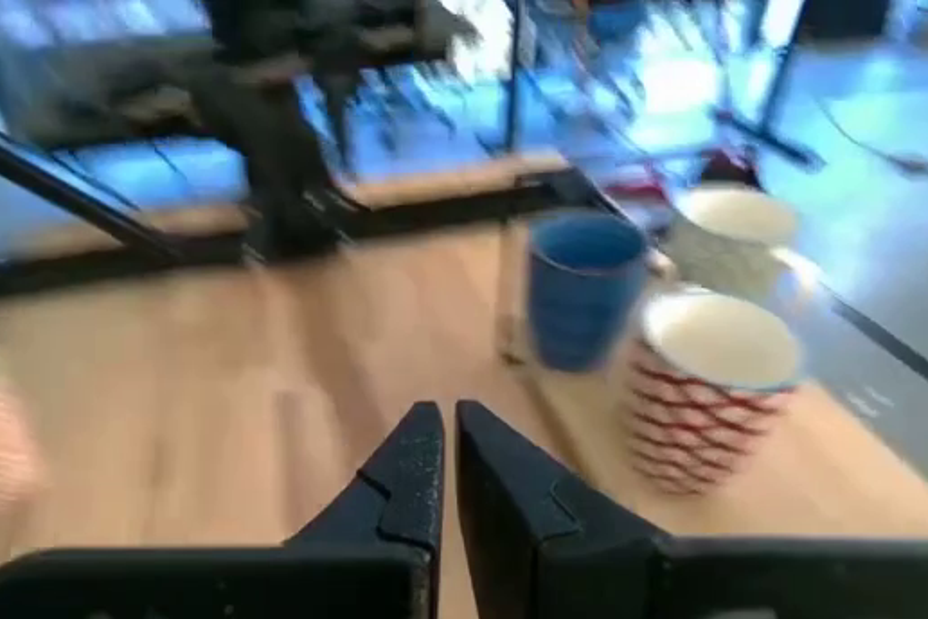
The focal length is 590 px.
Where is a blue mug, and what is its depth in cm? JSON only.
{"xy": [590, 245], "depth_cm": 44.1}
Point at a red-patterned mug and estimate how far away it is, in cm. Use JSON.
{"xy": [682, 403], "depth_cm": 31.2}
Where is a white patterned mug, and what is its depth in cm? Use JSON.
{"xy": [731, 254], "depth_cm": 40.3}
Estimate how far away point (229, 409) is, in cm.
50.5
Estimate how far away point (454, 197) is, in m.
0.766
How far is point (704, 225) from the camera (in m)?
0.424
